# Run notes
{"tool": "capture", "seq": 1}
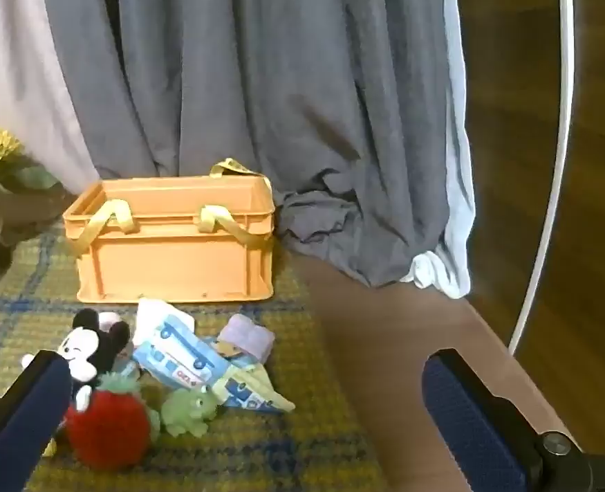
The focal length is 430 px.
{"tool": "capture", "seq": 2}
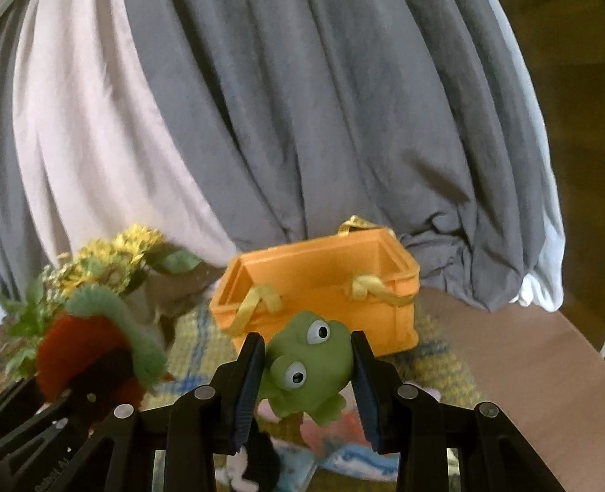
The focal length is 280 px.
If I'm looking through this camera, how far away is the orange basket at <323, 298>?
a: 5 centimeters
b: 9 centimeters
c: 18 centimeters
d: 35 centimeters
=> d
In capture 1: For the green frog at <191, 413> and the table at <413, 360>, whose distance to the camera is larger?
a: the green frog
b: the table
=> b
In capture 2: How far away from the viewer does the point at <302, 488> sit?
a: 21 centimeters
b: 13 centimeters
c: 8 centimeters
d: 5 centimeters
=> a
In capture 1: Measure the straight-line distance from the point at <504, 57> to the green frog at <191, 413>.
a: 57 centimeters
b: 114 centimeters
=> a
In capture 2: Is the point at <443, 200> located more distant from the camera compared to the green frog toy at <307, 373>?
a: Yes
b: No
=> a
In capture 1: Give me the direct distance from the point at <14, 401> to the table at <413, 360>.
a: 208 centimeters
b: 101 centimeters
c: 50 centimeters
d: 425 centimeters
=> c
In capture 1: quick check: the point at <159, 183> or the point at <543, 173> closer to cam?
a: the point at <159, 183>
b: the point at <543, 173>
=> b
